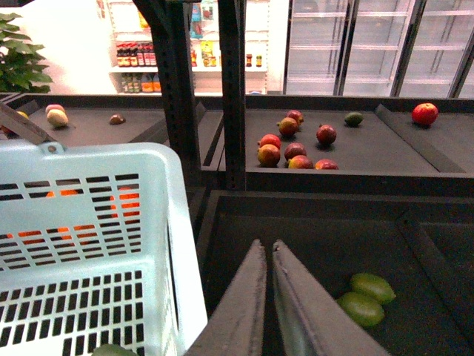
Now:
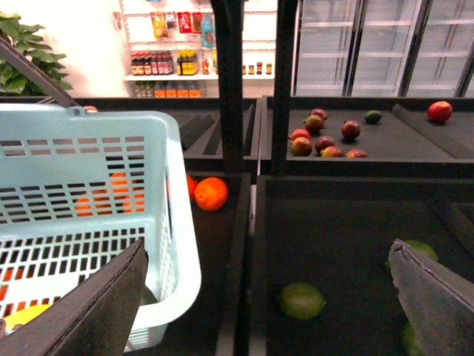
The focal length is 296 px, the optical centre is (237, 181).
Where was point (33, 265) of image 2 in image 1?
[8, 329]
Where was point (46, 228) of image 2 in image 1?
[24, 277]
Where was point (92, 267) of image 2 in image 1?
[80, 327]
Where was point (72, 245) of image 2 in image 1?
[55, 299]
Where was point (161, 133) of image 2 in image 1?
[160, 169]
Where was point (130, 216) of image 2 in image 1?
[124, 257]
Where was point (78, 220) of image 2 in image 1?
[63, 266]
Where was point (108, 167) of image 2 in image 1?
[96, 209]
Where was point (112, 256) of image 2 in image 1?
[104, 311]
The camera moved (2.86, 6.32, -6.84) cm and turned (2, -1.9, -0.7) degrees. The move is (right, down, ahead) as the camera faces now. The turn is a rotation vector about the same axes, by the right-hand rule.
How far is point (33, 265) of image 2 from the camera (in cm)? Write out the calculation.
Same point in image 1: (8, 329)
Lens distortion: small
With the camera's turn undone = (8, 329) rotated by (-2, 1.9, 0.7) degrees = (18, 335)
Shift in y = 335 - 265 = 70 px
Pixels from centre = 335 - 181 = 154 px
Depth = (focal length * move down - pixels from centre * move ahead) / shift = (296 * 6.32 - 154 * (-6.84)) / 70 = (1870.72 - (-1053.36)) / 70 = 2924.08 / 70 = 41.8 cm
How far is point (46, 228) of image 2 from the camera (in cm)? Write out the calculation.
Same point in image 1: (24, 277)
Lens distortion: small
With the camera's turn undone = (24, 277) rotated by (-2, 1.9, 0.7) degrees = (35, 284)
Shift in y = 284 - 228 = 56 px
Pixels from centre = 284 - 181 = 103 px
Depth = (focal length * move down - pixels from centre * move ahead) / shift = (296 * 6.32 - 103 * (-6.84)) / 56 = (1870.72 - (-704.52)) / 56 = 2575.24 / 56 = 46.0 cm
